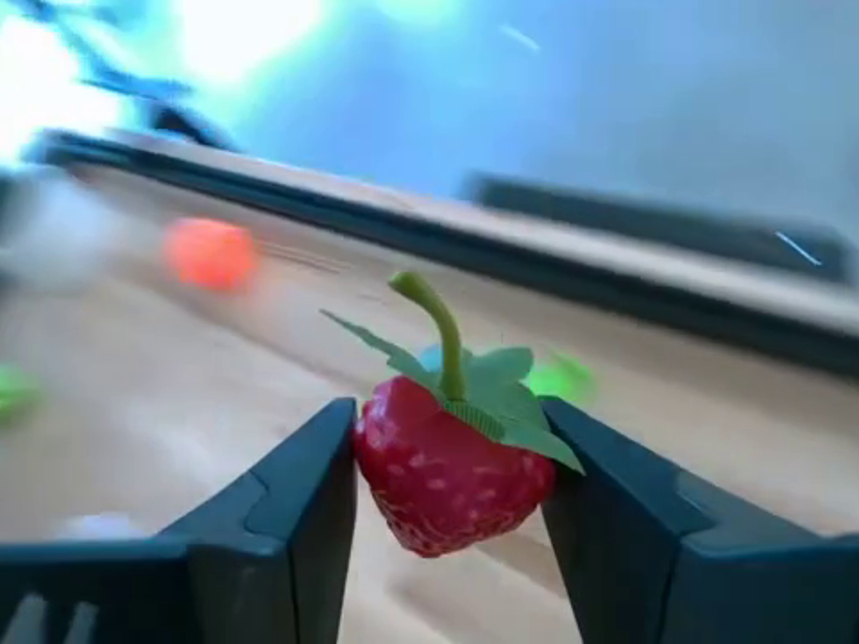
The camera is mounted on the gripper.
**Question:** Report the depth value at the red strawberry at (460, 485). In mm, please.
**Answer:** About 84 millimeters

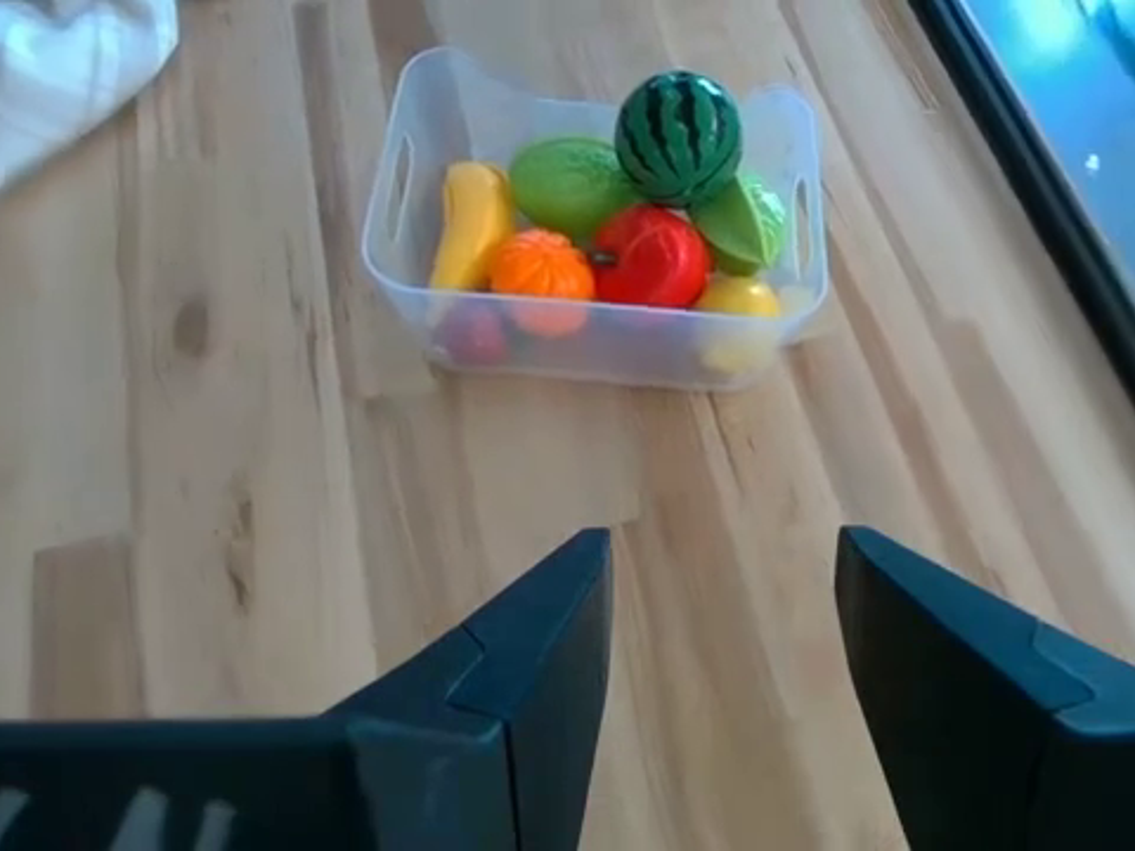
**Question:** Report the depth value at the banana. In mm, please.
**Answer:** About 385 millimeters

